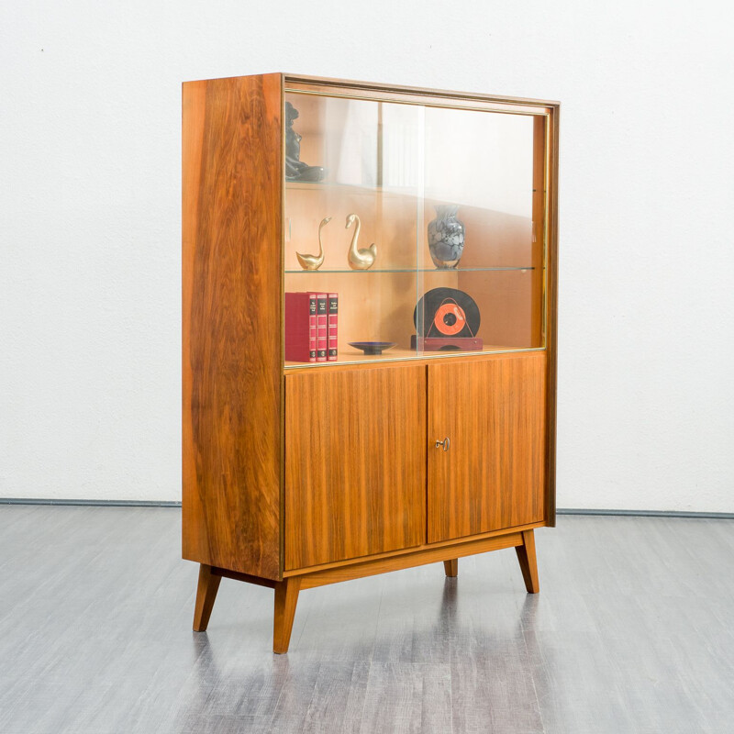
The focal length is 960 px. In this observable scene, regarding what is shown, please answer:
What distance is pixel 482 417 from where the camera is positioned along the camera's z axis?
317cm

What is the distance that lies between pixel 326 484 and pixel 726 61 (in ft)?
9.28

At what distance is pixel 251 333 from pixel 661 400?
243 cm

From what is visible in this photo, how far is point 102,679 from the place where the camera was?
2.61 metres

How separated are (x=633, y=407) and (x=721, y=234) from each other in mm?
881

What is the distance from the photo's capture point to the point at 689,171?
434 centimetres

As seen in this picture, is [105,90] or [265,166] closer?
[265,166]

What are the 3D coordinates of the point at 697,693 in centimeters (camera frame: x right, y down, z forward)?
(88, 87, 254)

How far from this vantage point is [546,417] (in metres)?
3.35

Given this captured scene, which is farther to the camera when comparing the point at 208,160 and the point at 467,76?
the point at 467,76

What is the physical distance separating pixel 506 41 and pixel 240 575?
2731 mm

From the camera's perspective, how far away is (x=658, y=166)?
14.3 ft

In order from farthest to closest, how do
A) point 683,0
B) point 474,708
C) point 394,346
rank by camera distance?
point 683,0
point 394,346
point 474,708

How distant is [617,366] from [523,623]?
1.75 meters

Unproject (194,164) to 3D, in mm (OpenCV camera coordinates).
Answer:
(-508, -594, 2818)

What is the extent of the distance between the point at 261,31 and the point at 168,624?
2.66 m

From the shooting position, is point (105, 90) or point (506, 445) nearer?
point (506, 445)

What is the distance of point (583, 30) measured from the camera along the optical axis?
4.30m

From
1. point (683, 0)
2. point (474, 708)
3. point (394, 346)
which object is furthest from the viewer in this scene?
point (683, 0)

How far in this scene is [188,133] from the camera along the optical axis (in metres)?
2.83

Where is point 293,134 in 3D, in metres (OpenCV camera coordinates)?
(-0.21, -0.67, 2.76)

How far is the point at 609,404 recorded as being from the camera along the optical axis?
4.46 meters

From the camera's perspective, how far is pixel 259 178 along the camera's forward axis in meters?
2.69
